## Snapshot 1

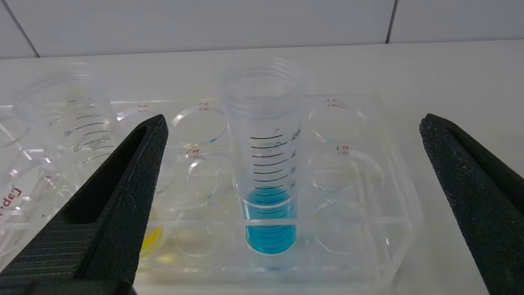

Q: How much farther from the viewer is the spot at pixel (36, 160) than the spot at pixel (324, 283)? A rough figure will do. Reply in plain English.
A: It's 78 mm deeper.
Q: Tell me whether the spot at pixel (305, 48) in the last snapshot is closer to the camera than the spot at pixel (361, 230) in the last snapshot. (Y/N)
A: N.
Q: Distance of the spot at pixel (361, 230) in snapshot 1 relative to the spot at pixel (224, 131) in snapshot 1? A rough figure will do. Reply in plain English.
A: Around 137 mm, point to point.
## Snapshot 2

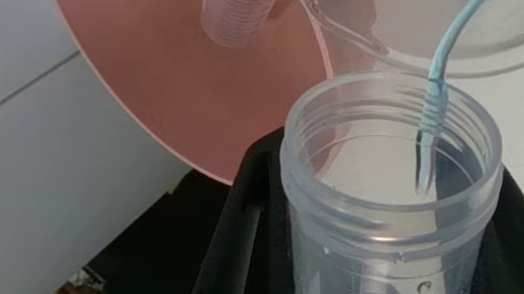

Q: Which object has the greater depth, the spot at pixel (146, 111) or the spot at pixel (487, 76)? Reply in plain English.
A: The more distant is the spot at pixel (146, 111).
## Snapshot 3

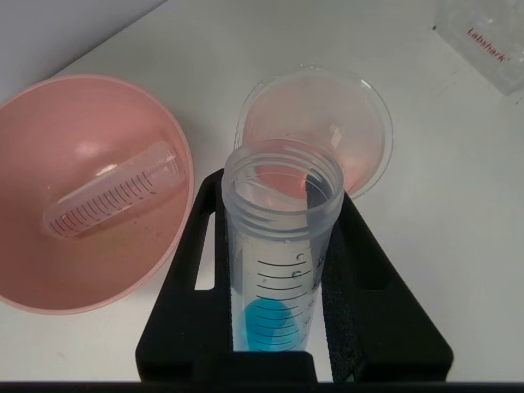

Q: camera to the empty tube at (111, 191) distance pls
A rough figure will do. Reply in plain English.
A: 235 mm, roughly.
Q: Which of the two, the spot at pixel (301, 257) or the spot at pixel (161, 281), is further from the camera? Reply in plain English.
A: Farther: the spot at pixel (161, 281)
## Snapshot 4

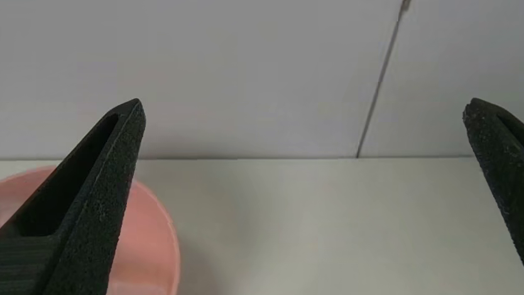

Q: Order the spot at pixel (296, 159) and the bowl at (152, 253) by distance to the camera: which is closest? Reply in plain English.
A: That would be the bowl at (152, 253).
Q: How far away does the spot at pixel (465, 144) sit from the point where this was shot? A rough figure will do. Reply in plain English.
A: Around 368 mm.
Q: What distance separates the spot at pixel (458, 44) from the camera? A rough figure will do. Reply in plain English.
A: Close to 282 mm.
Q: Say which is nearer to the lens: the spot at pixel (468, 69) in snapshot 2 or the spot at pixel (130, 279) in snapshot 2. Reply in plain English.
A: The spot at pixel (468, 69) in snapshot 2 is closer to the camera.
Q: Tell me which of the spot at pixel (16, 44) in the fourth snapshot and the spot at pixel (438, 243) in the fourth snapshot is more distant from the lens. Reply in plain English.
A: The spot at pixel (438, 243) in the fourth snapshot, it's more distant.
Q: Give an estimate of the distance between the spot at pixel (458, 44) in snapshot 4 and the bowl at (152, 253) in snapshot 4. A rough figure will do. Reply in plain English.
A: I get 256 mm.
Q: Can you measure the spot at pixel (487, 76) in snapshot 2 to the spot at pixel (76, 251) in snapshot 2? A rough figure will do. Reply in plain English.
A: About 548 mm apart.
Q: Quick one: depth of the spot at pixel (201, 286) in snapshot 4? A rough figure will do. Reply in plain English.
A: It's about 297 mm away.
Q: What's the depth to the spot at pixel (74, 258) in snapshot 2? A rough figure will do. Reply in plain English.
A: Close to 703 mm.
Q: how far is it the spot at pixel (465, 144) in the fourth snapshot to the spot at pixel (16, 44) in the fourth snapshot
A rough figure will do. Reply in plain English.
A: About 371 mm.
